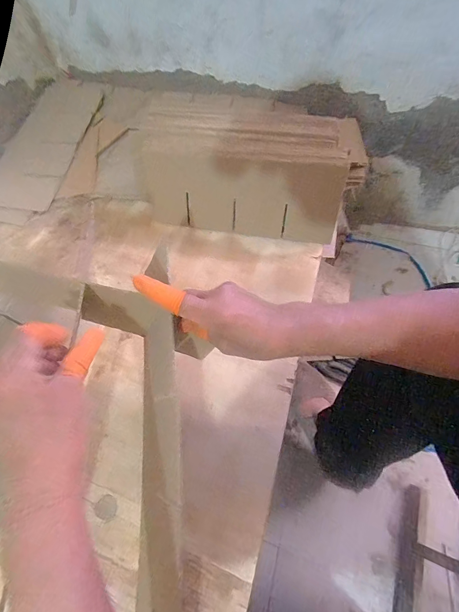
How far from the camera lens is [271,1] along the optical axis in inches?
22.33

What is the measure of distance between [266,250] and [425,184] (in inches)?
23.52

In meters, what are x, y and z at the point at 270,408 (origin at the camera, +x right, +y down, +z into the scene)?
(0.051, 0.131, 0.448)

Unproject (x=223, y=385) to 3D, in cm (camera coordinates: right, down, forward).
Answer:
(-1.1, 10.7, 46.3)

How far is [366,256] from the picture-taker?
0.933m

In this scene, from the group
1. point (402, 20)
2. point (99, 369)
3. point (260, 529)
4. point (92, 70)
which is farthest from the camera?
point (92, 70)

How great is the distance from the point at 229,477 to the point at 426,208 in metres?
0.889

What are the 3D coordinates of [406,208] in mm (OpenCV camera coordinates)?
(496, -280, 943)

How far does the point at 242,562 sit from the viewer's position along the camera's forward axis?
375 mm

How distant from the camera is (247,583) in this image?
0.368m

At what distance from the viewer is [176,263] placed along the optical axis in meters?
0.545

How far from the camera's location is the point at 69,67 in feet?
2.475

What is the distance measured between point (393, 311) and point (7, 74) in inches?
35.77

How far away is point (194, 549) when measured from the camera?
38.3 centimetres

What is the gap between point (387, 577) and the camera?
64.2 cm

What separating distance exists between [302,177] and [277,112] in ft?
1.290

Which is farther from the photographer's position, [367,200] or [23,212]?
[367,200]

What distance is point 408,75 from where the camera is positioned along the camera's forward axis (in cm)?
67.9

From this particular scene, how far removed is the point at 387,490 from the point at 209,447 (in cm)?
46.9

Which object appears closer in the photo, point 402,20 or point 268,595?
point 402,20

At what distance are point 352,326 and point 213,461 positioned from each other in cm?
24.5

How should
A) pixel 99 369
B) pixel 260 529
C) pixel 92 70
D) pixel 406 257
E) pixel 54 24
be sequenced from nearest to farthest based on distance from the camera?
pixel 260 529 < pixel 99 369 < pixel 54 24 < pixel 92 70 < pixel 406 257

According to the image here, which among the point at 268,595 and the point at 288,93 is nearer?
the point at 268,595
